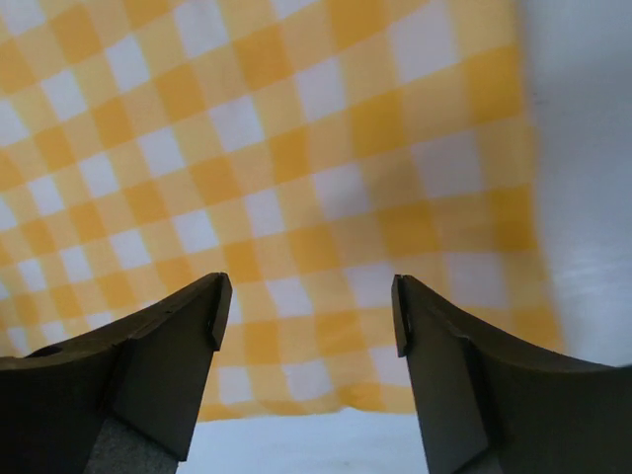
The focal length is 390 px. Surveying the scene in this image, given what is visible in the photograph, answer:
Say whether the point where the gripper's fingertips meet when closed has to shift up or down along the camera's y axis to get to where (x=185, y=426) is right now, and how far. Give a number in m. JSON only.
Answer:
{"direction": "down", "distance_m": 0.037}

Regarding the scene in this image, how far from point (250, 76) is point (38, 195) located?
181mm

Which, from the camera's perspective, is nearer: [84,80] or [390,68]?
[390,68]

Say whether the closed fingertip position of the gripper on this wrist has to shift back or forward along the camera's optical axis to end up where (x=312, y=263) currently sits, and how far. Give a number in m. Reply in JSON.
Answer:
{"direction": "forward", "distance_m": 0.073}

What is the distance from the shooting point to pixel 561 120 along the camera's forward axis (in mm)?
171

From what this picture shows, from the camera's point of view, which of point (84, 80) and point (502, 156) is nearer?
point (502, 156)

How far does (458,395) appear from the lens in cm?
8.4

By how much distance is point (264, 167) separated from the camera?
0.699ft

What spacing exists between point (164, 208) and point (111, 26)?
0.343 ft

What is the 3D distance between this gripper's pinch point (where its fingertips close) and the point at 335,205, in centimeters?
6.9

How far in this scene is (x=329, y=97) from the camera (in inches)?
7.56

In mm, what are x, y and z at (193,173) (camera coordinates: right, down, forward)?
(-77, -35, 226)

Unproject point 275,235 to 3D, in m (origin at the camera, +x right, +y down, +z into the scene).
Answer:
(-0.029, 0.001, 0.224)

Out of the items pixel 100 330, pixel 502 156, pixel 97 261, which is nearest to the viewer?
pixel 100 330

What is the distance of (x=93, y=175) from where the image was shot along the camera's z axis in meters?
0.246

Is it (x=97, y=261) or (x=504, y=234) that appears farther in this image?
(x=97, y=261)

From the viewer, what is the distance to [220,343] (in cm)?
15.0

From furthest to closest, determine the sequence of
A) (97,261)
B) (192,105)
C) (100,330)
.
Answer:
(97,261)
(192,105)
(100,330)

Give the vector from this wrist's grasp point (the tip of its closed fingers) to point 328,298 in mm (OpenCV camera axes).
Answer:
(8, 18, 77)

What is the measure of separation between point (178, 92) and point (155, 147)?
36 millimetres

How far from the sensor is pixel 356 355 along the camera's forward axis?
0.230 m

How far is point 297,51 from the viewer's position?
0.189 meters

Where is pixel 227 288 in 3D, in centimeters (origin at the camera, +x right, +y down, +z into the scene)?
(-4.0, 2.3, 16.1)

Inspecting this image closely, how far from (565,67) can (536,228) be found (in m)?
0.073

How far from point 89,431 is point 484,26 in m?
0.191

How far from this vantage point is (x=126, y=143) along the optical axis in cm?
23.1

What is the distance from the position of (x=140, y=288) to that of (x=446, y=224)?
8.11 inches
